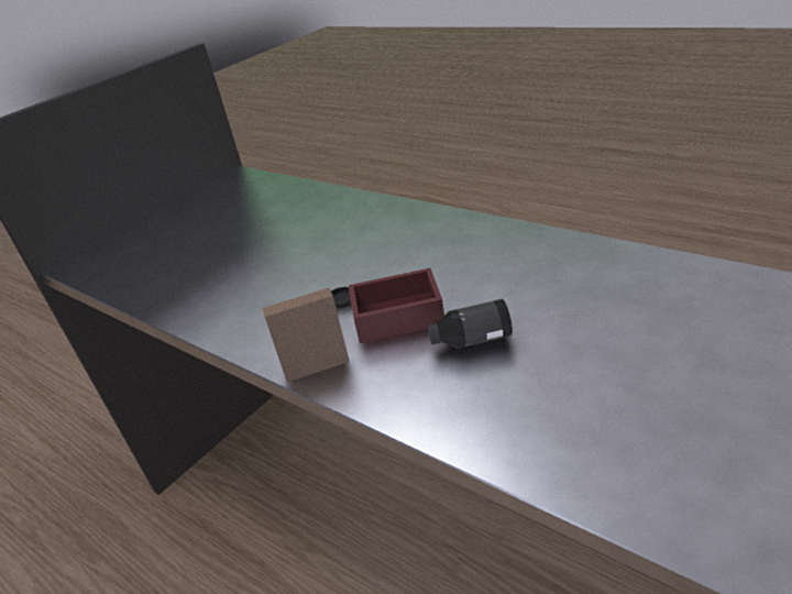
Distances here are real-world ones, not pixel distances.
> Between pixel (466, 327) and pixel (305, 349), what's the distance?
23.7 cm.
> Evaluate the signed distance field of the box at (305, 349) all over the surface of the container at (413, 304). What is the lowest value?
2.8 cm.
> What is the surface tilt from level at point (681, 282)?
0°.
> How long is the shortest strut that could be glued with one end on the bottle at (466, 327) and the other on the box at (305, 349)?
12.4 cm.
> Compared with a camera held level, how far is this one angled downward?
34°.
